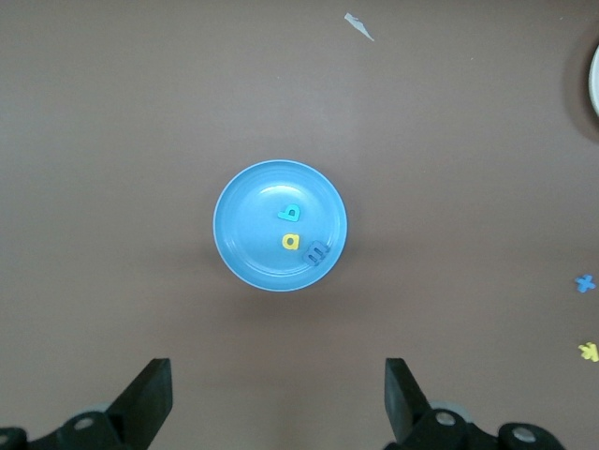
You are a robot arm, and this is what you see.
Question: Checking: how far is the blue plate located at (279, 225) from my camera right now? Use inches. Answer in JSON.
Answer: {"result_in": 21.9}

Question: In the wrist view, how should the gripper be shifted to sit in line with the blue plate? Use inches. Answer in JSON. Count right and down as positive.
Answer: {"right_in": -1.0, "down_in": -1.3}

